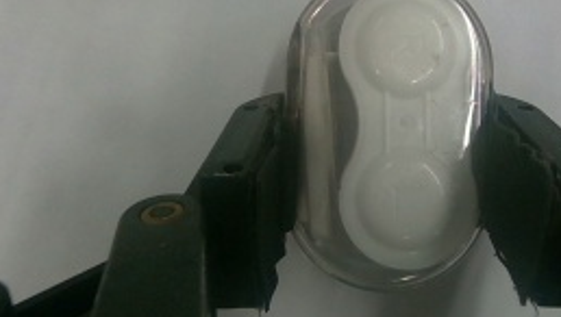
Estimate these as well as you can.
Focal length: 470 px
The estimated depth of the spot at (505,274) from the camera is 11 cm.
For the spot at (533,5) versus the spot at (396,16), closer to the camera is the spot at (396,16).
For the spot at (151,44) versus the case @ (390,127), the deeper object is the spot at (151,44).
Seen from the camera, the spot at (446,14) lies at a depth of 8 cm.
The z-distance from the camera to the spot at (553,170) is 7 cm.
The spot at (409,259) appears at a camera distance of 8 cm.
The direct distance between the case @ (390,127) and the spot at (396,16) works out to 2 cm.
